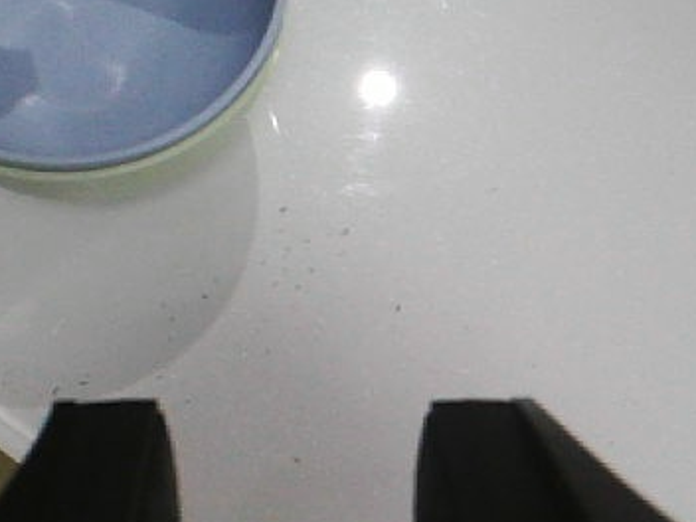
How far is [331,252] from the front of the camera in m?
0.340

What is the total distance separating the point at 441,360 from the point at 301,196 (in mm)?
76

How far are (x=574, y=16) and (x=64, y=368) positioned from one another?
0.235 meters

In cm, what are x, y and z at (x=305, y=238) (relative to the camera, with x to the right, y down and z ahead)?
(-1.5, -0.8, 34.1)

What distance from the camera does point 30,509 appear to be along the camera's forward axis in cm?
9.1

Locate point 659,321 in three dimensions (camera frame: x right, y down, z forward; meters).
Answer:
(0.104, 0.020, 0.340)

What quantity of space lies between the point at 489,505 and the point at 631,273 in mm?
264

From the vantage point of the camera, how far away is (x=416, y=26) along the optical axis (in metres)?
0.380

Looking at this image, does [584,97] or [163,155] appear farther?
[584,97]

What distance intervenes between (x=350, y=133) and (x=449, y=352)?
0.089m

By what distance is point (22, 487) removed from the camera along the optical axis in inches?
3.70

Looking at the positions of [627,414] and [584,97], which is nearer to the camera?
[627,414]

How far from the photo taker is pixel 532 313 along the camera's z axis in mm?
337

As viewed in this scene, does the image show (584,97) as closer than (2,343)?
No

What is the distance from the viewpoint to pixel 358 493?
309 mm

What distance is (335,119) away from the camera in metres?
0.360

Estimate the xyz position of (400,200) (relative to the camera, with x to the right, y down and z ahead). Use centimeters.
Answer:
(1.9, -2.2, 35.0)

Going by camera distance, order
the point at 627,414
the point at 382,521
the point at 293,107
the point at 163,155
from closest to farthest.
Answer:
the point at 163,155
the point at 382,521
the point at 627,414
the point at 293,107

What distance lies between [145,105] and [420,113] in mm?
102

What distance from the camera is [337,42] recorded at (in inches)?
14.72

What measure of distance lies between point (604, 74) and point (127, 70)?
0.589 ft

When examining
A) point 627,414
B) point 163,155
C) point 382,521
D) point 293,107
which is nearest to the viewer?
point 163,155

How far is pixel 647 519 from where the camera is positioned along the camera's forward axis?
9.0cm
